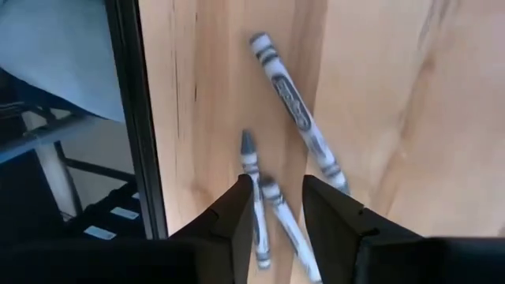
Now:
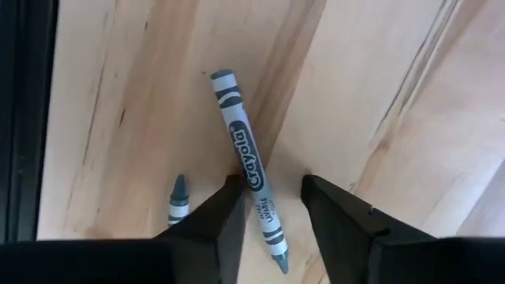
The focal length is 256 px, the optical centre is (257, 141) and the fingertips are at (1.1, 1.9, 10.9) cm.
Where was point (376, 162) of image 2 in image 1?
[423, 85]
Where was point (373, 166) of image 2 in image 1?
[421, 90]
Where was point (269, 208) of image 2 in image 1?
[320, 145]
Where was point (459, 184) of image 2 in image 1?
out of view
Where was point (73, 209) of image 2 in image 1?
[179, 171]
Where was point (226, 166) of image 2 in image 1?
[281, 116]
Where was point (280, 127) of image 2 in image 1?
[318, 73]
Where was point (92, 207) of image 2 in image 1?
[190, 167]
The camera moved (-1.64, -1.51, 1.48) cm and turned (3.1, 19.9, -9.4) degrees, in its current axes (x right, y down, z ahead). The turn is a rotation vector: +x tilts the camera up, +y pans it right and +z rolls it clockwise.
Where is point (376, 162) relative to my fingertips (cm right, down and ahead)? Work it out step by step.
In image 1: (423, 85)
Lens distortion: small
Corrected for the turn = (423, 85) rotated by (-3.1, -19.9, 9.4) degrees = (321, 123)
Disparity in x = 321 - 376 = -55 px
Pixels from centre = 321 - 257 = 64 px
Depth = (focal length * move right - pixels from centre * move ahead) / disparity = (256 * (-1.64) - 64 * 1.48) / (-55) = (-419.84 - 94.72) / (-55) = -514.56 / (-55) = 9.4 cm
Right of the camera = (x - centre x) * depth / focal length = (376 - 257) * 9.4 / 256 = 4.4 cm
Down from the camera = (y - centre y) * depth / focal length = (162 - 141) * 9.4 / 256 = 0.8 cm
Offset = (right, down, depth) - fingertips = (4.4, 0.8, 9.4) - (1.1, 1.9, 10.9) = (3.3, -1.1, -1.5) cm
Is that point where the fingertips would close? maybe
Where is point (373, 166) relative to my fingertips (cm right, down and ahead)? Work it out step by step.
In image 1: (421, 90)
Lens distortion: small
Corrected for the turn = (421, 90) rotated by (-3.1, -19.9, 9.4) degrees = (319, 127)
Disparity in x = 319 - 373 = -54 px
Pixels from centre = 319 - 257 = 62 px
Depth = (focal length * move right - pixels from centre * move ahead) / disparity = (256 * (-1.64) - 62 * 1.48) / (-54) = (-419.84 - 91.76) / (-54) = -511.6 / (-54) = 9.5 cm
Right of the camera = (x - centre x) * depth / focal length = (373 - 257) * 9.5 / 256 = 4.3 cm
Down from the camera = (y - centre y) * depth / focal length = (166 - 141) * 9.5 / 256 = 0.9 cm
Offset = (right, down, depth) - fingertips = (4.3, 0.9, 9.5) - (1.1, 1.9, 10.9) = (3.2, -1.0, -1.4) cm
Is that point where the fingertips would close? maybe
